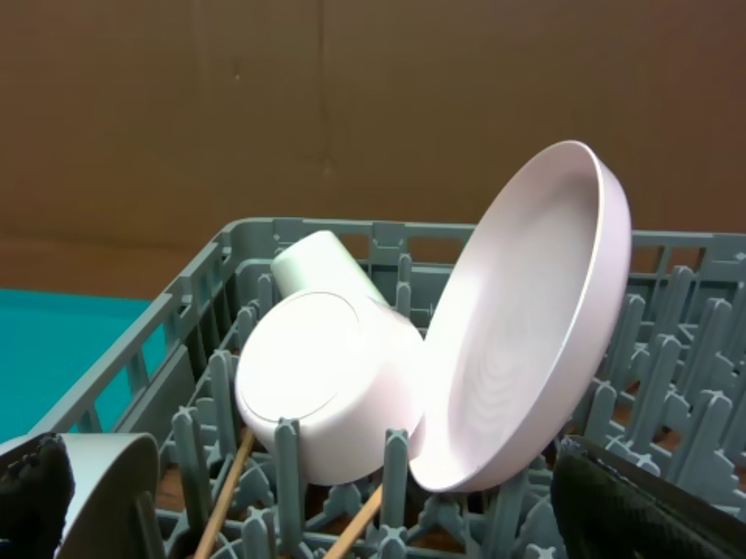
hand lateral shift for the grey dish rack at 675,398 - 24.0 centimeters right.
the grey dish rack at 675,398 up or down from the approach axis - Down.
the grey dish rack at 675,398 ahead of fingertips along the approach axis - 19.7 centimeters.
